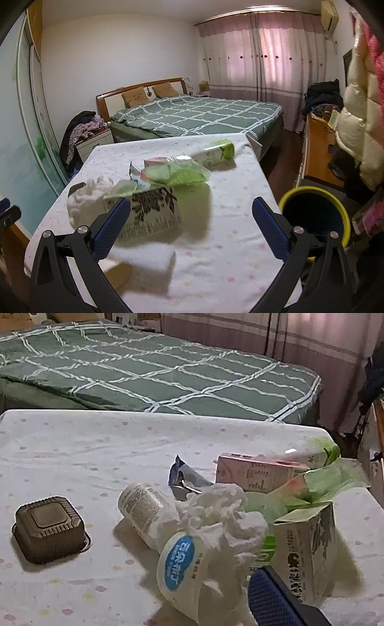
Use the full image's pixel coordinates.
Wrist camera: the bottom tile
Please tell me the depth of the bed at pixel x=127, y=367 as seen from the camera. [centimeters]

The depth of the bed at pixel x=127, y=367 is 169.6 cm.

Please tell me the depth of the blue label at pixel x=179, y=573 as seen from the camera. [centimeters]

The depth of the blue label at pixel x=179, y=573 is 24.1 cm.

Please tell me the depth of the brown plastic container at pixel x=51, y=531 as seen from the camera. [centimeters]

The depth of the brown plastic container at pixel x=51, y=531 is 29.1 cm.

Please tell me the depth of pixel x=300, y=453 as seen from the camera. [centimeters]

The depth of pixel x=300, y=453 is 49.3 cm.

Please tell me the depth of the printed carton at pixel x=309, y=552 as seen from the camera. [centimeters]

The depth of the printed carton at pixel x=309, y=552 is 24.8 cm.

